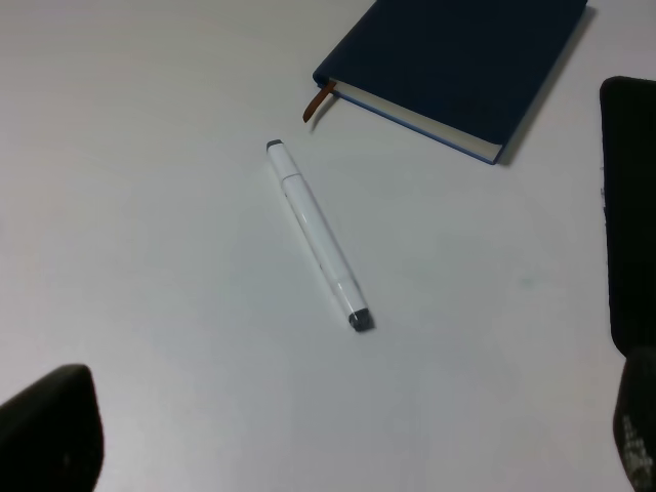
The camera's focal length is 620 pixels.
- straight-line distance the counter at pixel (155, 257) to the pen at pixel (316, 234): 10.6 centimetres
- true width of the pen: 1.7 centimetres
- camera range to the pen: 41.5 centimetres
- camera-to-notebook distance: 48.4 centimetres
